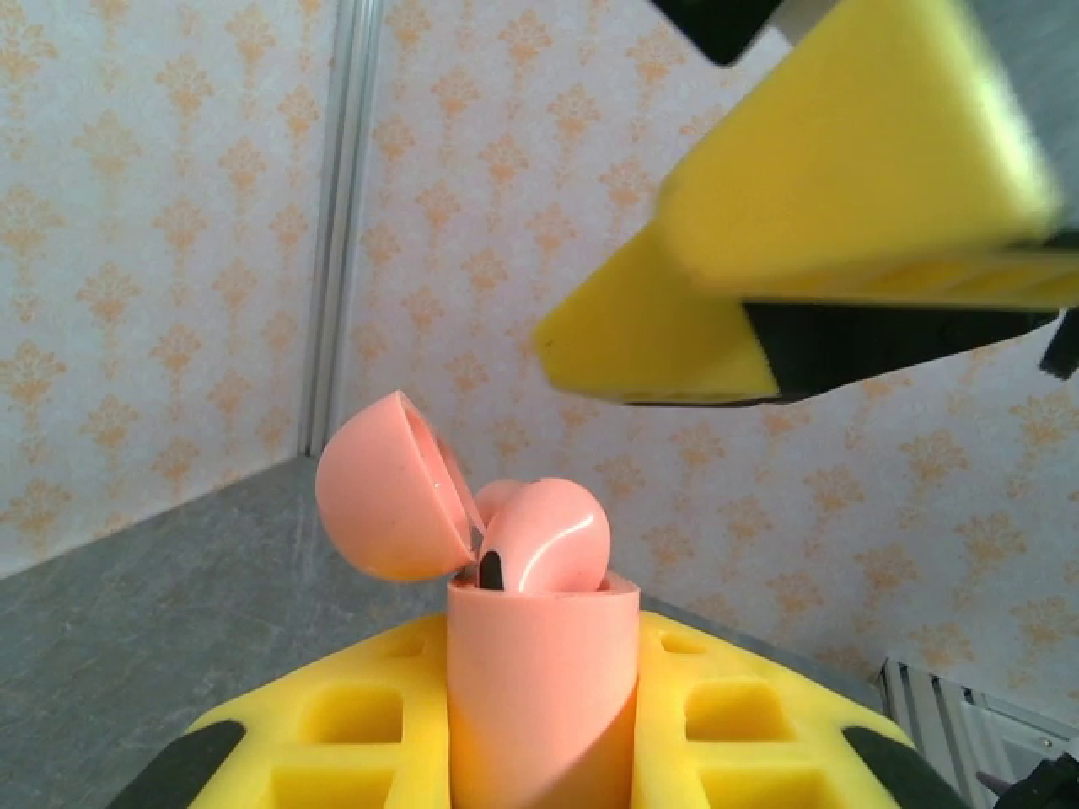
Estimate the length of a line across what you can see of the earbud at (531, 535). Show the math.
Physical size ≈ 1.6 cm
Edges: (484, 535), (609, 535)
Size in the image = 609 - 484 = 125 px
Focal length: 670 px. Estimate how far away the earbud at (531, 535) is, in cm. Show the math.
Distance from the camera = focal length × physical size / size in the image = 670 × 1.6 / 125 = 8.6 cm
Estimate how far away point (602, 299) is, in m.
0.154
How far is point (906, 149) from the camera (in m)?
0.069
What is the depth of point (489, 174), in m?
0.732
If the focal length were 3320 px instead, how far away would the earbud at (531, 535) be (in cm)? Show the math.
Distance from the camera = focal length × physical size / size in the image = 3320 × 1.6 / 125 = 42.5 cm
